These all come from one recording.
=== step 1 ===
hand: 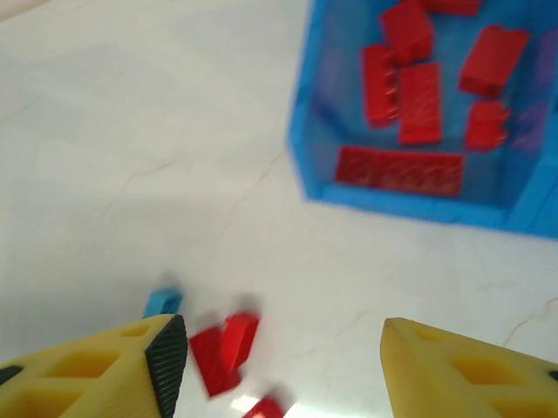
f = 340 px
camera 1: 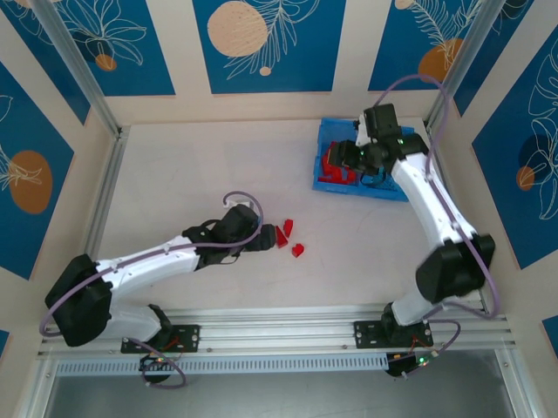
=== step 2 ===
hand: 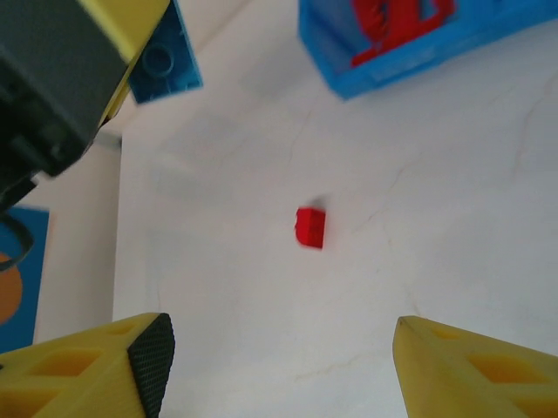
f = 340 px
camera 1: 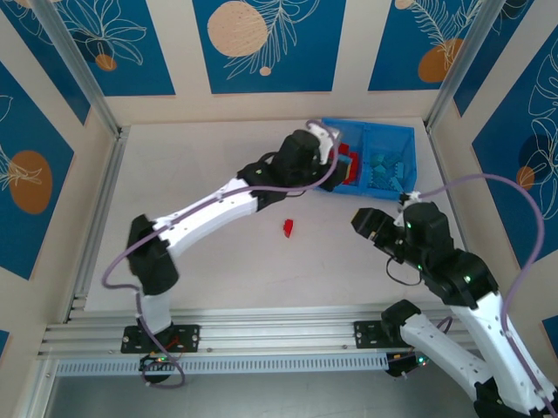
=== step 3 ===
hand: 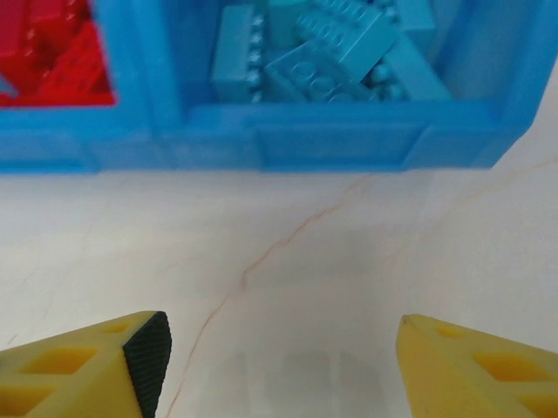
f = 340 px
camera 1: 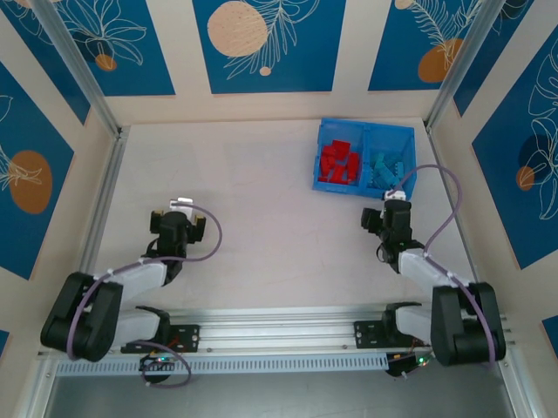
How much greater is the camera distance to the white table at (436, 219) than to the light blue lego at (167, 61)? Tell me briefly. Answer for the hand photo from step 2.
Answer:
Close to 0.184 metres.
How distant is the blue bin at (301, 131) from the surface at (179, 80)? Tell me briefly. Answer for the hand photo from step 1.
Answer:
The distance is about 0.257 metres.
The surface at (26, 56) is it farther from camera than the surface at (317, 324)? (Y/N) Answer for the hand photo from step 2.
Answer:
N
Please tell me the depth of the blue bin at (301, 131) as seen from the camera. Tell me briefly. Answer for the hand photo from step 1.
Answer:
Roughly 0.227 metres from the viewpoint.
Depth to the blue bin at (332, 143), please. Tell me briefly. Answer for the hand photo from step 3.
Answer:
I'd estimate 0.151 metres.
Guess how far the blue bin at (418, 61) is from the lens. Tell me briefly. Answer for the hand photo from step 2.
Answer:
I'd estimate 0.335 metres.
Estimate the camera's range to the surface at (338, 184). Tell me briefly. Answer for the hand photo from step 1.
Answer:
Estimated at 0.299 metres.
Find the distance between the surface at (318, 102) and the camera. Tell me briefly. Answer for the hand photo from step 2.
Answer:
Around 0.466 metres.
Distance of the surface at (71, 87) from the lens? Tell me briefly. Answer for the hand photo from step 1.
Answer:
0.505 metres, roughly.
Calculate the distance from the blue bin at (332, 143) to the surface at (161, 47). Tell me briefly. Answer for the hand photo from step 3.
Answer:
0.077 metres or so.
